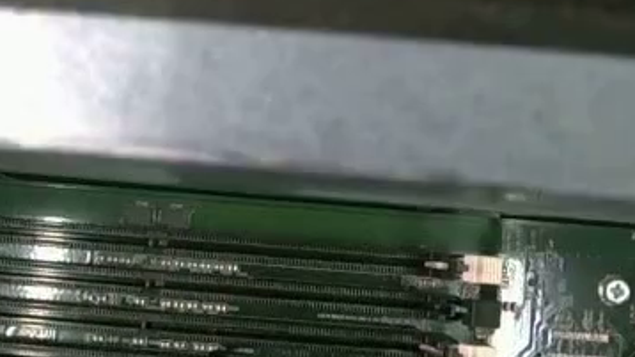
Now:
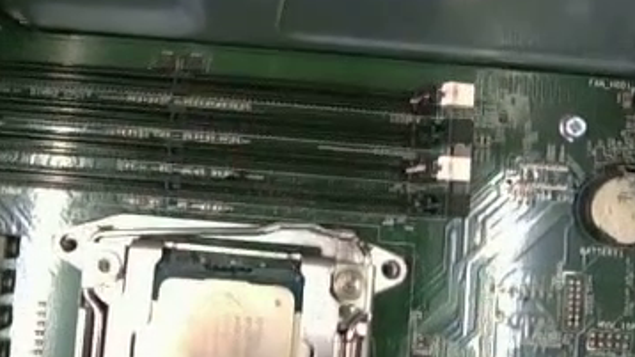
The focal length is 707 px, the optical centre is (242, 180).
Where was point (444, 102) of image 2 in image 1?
[466, 275]
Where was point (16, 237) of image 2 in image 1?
out of view
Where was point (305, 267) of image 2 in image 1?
out of view
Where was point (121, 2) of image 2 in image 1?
hidden
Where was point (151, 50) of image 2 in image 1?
[124, 200]
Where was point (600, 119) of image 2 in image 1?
out of view
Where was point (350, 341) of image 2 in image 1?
out of view
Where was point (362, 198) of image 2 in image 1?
out of view
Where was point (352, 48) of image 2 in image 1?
[357, 201]
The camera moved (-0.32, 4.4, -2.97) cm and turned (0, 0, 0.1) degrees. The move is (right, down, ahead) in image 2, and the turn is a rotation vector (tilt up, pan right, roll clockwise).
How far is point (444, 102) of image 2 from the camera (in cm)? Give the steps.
Match in image 1: (466, 275)
Lens distortion: small
Corrected for the turn = (466, 275) rotated by (0, 0, -0.1) degrees = (466, 275)
Shift in y = 275 - 102 = 173 px
Pixels from centre = 275 - 180 = 95 px
Depth = (focal length * move down - pixels from centre * move ahead) / shift = (707 * 4.4 - 95 * (-2.97)) / 173 = (3110.8 - (-282.15)) / 173 = 3392.95 / 173 = 19.6 cm
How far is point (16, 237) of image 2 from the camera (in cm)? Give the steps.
Match in image 1: out of view, so can't triangulate
Depth: about 20.5 cm
